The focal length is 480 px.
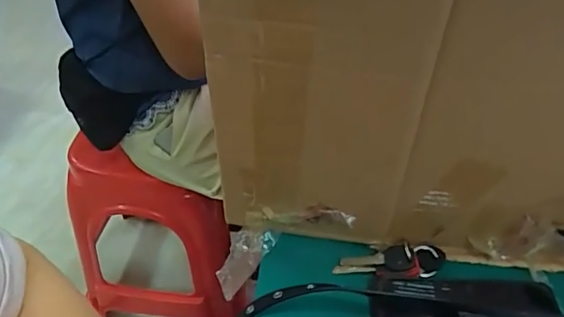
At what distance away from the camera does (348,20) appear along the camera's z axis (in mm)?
323

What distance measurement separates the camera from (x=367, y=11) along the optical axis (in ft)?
1.041

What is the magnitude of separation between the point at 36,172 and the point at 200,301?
2.626ft

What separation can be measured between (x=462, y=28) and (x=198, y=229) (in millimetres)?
761

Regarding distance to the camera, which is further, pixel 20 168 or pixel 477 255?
pixel 20 168

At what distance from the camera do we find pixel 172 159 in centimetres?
79.6

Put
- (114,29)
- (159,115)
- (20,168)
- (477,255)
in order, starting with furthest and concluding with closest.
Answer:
(20,168) → (159,115) → (114,29) → (477,255)

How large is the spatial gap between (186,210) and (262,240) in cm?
47.6

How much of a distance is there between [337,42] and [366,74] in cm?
3.2

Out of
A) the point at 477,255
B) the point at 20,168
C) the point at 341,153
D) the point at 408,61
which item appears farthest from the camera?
the point at 20,168

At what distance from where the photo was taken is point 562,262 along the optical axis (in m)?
0.485

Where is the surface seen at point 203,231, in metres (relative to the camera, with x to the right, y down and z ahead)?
(-0.159, 0.148, 0.975)

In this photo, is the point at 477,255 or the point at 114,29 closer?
the point at 477,255

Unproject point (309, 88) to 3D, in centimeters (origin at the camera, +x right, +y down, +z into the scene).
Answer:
(2.0, -5.2, 35.8)

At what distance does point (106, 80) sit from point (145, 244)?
699mm

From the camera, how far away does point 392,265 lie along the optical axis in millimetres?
459

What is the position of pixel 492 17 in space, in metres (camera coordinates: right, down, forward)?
(0.132, -0.089, 0.303)

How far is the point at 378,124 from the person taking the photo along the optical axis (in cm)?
37.0

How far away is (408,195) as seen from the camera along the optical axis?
42.8 cm

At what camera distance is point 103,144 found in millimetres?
814

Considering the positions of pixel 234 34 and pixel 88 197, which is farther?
pixel 88 197

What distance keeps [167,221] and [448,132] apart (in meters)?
0.685

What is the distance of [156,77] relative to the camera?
0.705 metres
